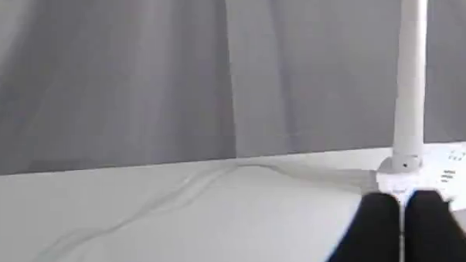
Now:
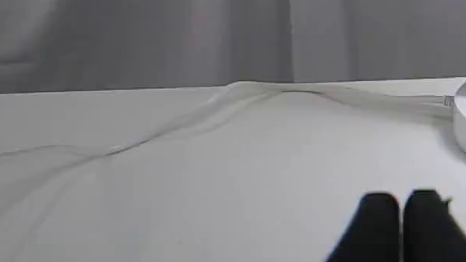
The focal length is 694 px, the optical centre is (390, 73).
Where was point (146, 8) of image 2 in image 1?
[95, 59]
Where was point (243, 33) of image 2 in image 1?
[187, 79]
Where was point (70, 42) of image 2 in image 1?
[21, 90]
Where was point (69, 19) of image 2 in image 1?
[20, 70]
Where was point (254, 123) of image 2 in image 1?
[221, 197]
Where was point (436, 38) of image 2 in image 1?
[361, 79]
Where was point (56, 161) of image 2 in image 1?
[67, 239]
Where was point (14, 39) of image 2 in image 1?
out of view
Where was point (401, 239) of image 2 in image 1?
on the gripper
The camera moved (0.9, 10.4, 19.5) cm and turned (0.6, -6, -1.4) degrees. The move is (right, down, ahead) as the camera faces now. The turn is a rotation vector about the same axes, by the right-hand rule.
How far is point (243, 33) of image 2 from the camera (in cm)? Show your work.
In image 1: (187, 79)
Lens distortion: small
With the camera's turn undone = (187, 79) rotated by (-0.6, 6, 1.4) degrees = (264, 82)
Disparity in y = 82 - 33 = 49 px
Pixels from centre = 82 - 73 = 9 px
Depth = (focal length × move down - pixels from centre × move ahead) / disparity = (694 × 10.4 - 9 × 19.5) / 49 = (7217.6 - 175.5) / 49 = 7042.1 / 49 = 143.7 cm
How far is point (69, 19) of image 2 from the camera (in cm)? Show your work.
In image 1: (20, 70)
Lens distortion: small
With the camera's turn undone = (20, 70) rotated by (-0.6, 6, 1.4) degrees = (109, 69)
Disparity in y = 69 - 19 = 50 px
Pixels from centre = 69 - 73 = -4 px
Depth = (focal length × move down - pixels from centre × move ahead) / disparity = (694 × 10.4 - (-4) × 19.5) / 50 = (7217.6 - (-78)) / 50 = 7295.6 / 50 = 145.9 cm
